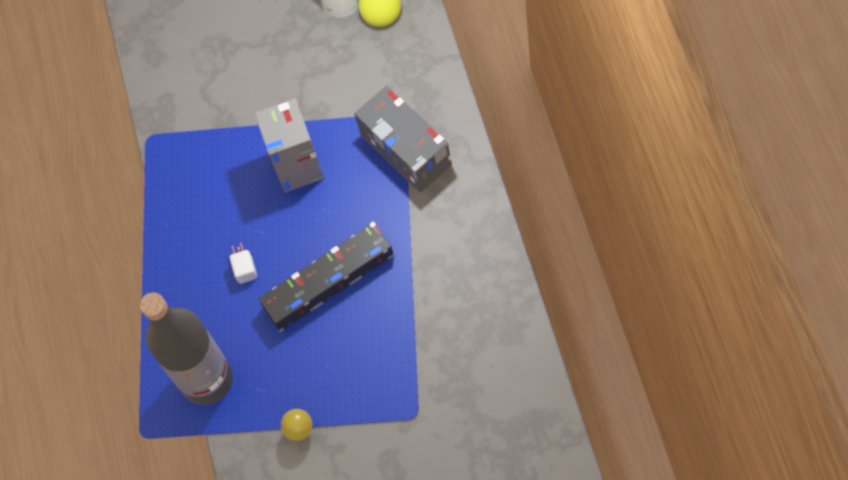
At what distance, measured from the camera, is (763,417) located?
1952 mm

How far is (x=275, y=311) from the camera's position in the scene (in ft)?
7.342

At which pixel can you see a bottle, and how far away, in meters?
(186, 351), 2.057 meters

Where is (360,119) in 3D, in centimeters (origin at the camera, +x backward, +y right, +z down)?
(-229.9, -9.1, -17.2)

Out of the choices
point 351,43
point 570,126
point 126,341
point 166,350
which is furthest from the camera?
point 126,341

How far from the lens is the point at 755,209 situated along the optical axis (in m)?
1.711

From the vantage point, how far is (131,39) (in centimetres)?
247.8

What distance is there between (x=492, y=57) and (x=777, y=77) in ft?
1.882

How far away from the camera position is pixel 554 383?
2.201m

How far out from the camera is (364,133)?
234.1cm

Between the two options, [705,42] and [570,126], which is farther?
[705,42]

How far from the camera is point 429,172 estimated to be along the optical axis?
229.8 centimetres

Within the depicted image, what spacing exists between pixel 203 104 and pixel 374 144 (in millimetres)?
280

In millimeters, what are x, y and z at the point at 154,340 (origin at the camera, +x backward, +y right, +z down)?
(-2045, -342, 128)

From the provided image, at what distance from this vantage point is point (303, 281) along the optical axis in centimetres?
225.1

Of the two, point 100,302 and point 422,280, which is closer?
point 422,280

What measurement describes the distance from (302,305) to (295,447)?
0.644ft

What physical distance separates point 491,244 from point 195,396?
46.6cm

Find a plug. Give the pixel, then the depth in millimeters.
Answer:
(243,265), 2277 millimeters
